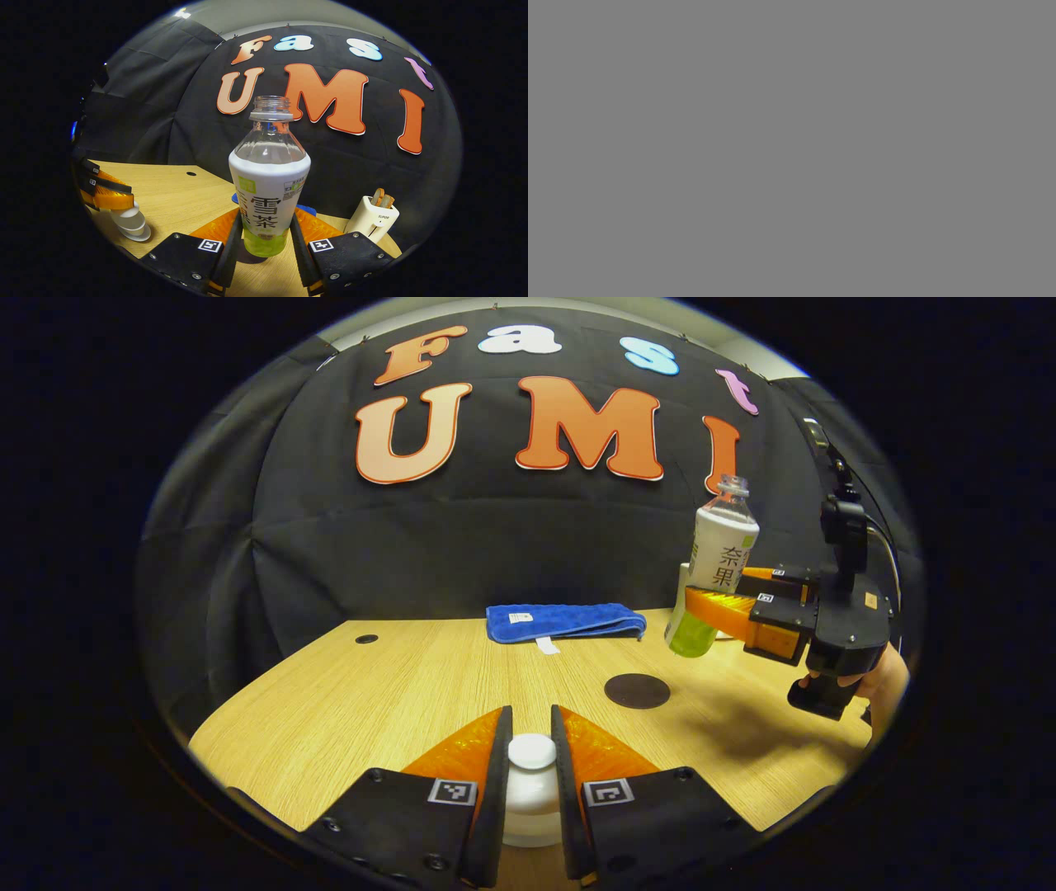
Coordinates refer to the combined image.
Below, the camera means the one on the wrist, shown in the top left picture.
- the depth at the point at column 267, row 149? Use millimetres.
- 82 mm
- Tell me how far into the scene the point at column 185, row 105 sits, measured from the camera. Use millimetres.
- 781 mm
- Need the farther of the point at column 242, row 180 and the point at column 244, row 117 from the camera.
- The point at column 244, row 117
